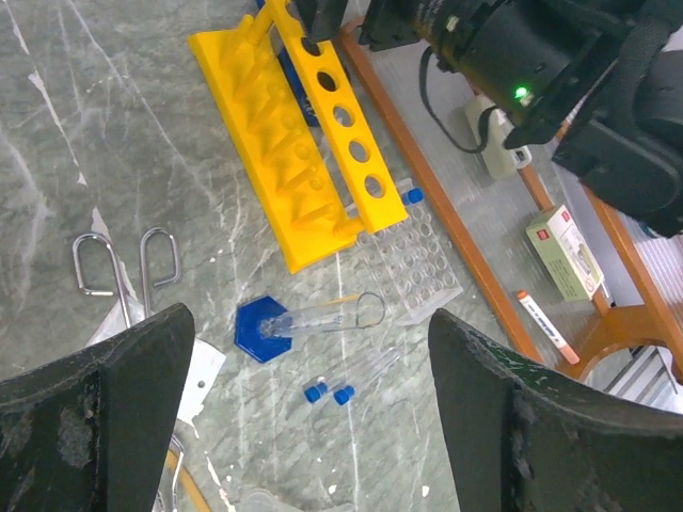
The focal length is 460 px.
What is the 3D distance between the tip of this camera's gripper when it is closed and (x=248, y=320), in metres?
0.25

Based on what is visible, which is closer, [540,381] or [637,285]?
[540,381]

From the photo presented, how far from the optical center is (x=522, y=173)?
2.009ft

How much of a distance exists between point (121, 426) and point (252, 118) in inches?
13.97

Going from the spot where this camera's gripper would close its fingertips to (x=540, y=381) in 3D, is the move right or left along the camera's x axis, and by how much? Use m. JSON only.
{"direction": "right", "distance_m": 0.048}

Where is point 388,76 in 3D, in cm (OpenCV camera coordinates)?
(5.5, -20.9, 53.8)

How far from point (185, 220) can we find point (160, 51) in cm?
15.5

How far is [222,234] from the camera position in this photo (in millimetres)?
399

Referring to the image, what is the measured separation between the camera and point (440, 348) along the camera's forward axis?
13.2 cm

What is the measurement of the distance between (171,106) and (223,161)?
0.06 meters

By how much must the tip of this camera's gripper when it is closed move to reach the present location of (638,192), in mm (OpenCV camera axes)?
(151, -48, 71)

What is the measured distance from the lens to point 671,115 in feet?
0.67

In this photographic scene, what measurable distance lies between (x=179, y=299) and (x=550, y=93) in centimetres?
29.6

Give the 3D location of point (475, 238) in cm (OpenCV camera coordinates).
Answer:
(15.9, -2.1, 55.5)

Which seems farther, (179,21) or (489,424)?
(179,21)

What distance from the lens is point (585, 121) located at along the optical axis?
0.22m

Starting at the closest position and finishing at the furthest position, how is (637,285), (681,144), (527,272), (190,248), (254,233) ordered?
(681,144), (190,248), (254,233), (637,285), (527,272)

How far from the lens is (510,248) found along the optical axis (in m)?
0.58

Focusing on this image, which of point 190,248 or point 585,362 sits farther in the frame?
point 585,362

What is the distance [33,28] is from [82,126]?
0.09 meters

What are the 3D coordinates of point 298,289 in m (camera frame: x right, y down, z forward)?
(-0.040, 0.031, 0.426)

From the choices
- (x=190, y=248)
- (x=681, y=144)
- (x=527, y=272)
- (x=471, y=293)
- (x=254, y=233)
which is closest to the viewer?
(x=681, y=144)

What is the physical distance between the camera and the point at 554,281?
1.948ft

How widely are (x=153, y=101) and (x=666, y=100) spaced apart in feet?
1.19

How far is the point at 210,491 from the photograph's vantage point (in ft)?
1.15

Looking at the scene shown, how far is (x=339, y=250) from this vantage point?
45.3 cm

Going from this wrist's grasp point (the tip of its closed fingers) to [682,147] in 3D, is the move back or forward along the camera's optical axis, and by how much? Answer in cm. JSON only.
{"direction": "forward", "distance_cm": 5.9}
